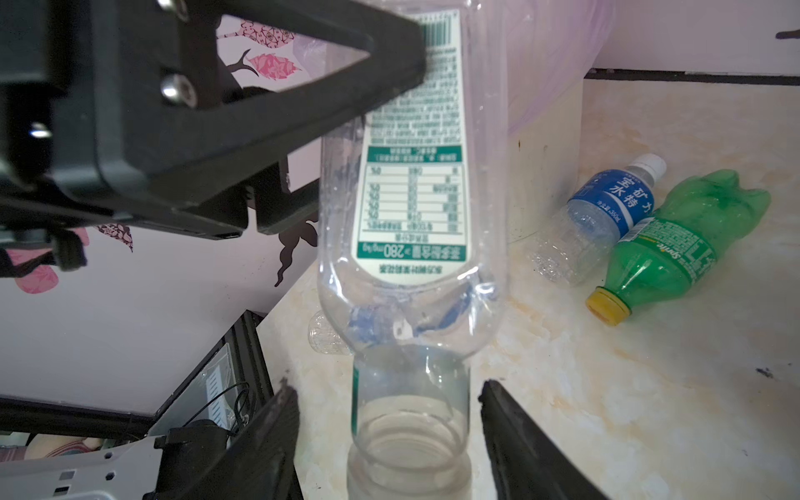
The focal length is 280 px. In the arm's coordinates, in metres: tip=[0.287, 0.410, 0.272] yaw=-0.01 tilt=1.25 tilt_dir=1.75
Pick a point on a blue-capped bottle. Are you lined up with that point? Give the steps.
Blue-capped bottle: pixel (598, 212)
Spot straight below the gripper: (523, 466)
Error right in the picture ≈ 0.143 m
Error up in the picture ≈ 0.180 m
Picture right, in the arm's axes = (cos(yaw), sin(yaw)) = (cos(-0.01), sin(-0.01)) = (1.000, -0.010)
Picture up, in the arm's axes = (-sin(yaw), cos(yaw)) = (0.010, 1.000)
Move = error right × picture right + error up × picture up = 0.143 × (1.000, -0.010) + 0.180 × (0.010, 1.000) = (0.145, 0.179) m
New position = tip + move = (0.287, 0.410) + (0.145, 0.179) = (0.432, 0.589) m
Distance to move = √(0.145² + 0.179²) = 0.230 m
Lined up (within 0.02 m)? 0.230 ≥ 0.02, so no
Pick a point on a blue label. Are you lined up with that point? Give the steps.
Blue label: pixel (615, 190)
Spot straight below the gripper: (523, 466)
Error right in the picture ≈ 0.164 m
Error up in the picture ≈ 0.194 m
Picture right, in the arm's axes = (cos(yaw), sin(yaw)) = (cos(-0.01), sin(-0.01)) = (1.000, -0.010)
Picture up, in the arm's axes = (-sin(yaw), cos(yaw)) = (0.010, 1.000)
Move = error right × picture right + error up × picture up = 0.164 × (1.000, -0.010) + 0.194 × (0.010, 1.000) = (0.166, 0.192) m
New position = tip + move = (0.287, 0.410) + (0.166, 0.192) = (0.453, 0.602) m
Distance to move = √(0.166² + 0.192²) = 0.254 m
Lined up (within 0.02 m)? 0.254 ≥ 0.02, so no
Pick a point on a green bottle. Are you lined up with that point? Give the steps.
Green bottle: pixel (709, 212)
Spot straight below the gripper: (523, 466)
Error right in the picture ≈ 0.212 m
Error up in the picture ≈ 0.146 m
Picture right, in the arm's axes = (cos(yaw), sin(yaw)) = (cos(-0.01), sin(-0.01)) = (1.000, -0.010)
Picture up, in the arm's axes = (-sin(yaw), cos(yaw)) = (0.010, 1.000)
Move = error right × picture right + error up × picture up = 0.212 × (1.000, -0.010) + 0.146 × (0.010, 1.000) = (0.213, 0.144) m
New position = tip + move = (0.287, 0.410) + (0.213, 0.144) = (0.500, 0.554) m
Distance to move = √(0.213² + 0.144²) = 0.257 m
Lined up (within 0.02 m)? 0.257 ≥ 0.02, so no
